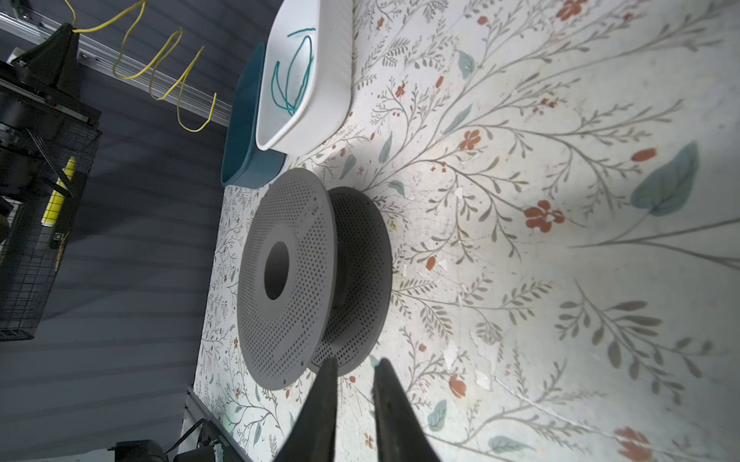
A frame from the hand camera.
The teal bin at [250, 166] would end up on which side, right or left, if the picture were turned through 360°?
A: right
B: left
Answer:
B: left
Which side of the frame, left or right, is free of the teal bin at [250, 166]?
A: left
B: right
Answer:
B: right
